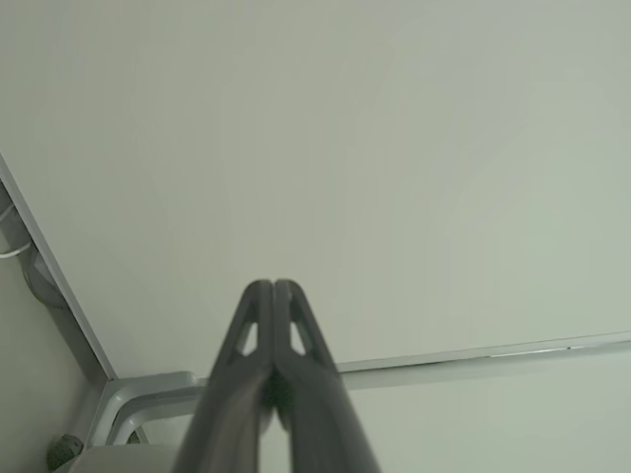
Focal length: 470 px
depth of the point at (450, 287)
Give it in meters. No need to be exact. About 0.82 m.
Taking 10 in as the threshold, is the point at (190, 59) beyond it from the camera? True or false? True.
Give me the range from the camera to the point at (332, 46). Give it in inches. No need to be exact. About 24 in.
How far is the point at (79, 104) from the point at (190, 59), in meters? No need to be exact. About 0.17 m.
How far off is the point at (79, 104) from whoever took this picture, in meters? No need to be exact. About 0.64 m.
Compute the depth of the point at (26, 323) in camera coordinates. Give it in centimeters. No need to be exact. About 77 cm.
